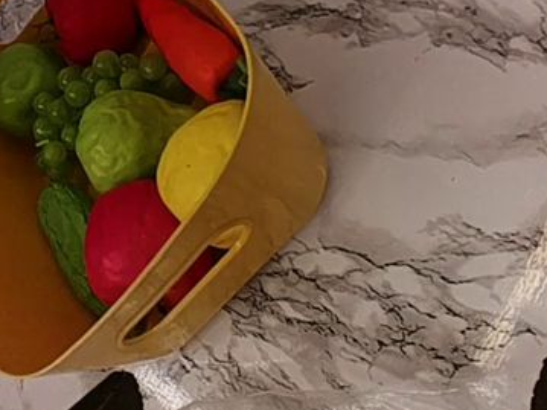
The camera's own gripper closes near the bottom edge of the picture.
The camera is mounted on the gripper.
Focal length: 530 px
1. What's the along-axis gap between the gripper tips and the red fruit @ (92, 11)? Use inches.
11.4 inches.
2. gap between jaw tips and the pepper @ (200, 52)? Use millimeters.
256 millimeters.
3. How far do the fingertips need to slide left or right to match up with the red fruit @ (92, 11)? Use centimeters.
Left: 17.1 centimeters.
